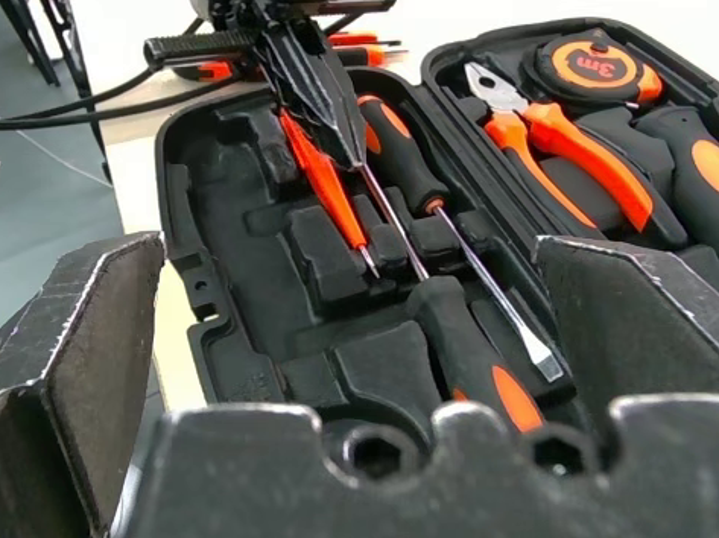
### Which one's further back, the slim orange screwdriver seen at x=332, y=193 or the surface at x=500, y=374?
The slim orange screwdriver seen at x=332, y=193

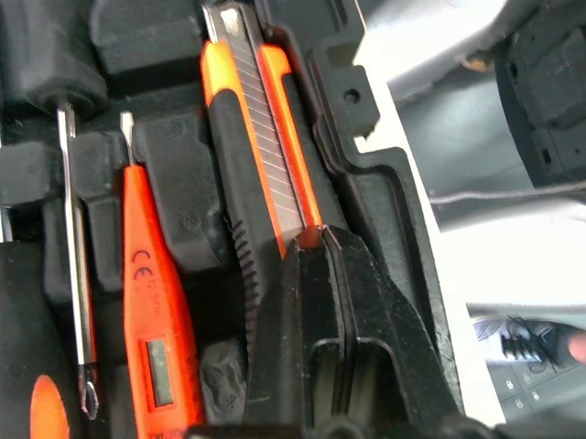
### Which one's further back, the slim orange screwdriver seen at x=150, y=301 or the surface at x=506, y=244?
The surface at x=506, y=244

